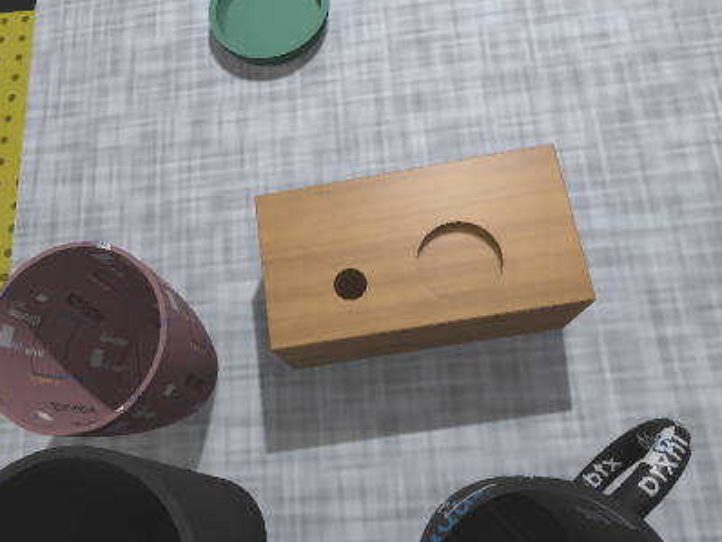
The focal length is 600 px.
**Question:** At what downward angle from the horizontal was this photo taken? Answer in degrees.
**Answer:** 72

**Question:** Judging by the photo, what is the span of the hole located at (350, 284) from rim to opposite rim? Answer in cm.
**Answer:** 1.3

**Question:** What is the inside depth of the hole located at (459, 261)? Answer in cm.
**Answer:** 0.4

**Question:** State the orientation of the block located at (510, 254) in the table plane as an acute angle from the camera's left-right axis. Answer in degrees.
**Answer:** 8

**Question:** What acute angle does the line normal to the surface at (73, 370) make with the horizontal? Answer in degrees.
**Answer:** 8

